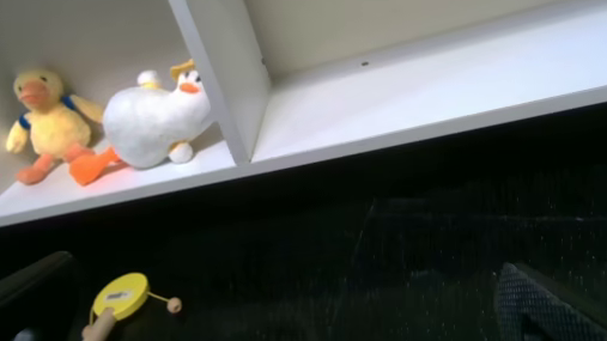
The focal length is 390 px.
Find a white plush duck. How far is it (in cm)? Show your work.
Location: (155, 117)
Edge pixels: (127, 88), (146, 166)
Size in pixels = √((146 − 127)² + (166 − 88)²) = 80 px
Actual size ≈ 7.4 cm
Distance = focal length × actual size ÷ size in pixels = 390 × 7.4 ÷ 80 = 36.1 cm
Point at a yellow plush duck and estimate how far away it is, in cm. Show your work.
Location: (54, 122)
Edge pixels: (15, 124), (89, 134)
Size in pixels = √((89 − 15)² + (134 − 124)²) = 75 px
Actual size ≈ 8.7 cm
Distance = focal length × actual size ÷ size in pixels = 390 × 8.7 ÷ 75 = 45.2 cm
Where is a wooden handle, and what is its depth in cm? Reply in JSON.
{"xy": [102, 333], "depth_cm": 31.5}
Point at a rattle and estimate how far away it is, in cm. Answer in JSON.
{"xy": [126, 293], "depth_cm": 35.0}
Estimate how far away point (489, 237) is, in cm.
29.4
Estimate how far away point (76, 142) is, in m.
0.454
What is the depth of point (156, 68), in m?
0.465
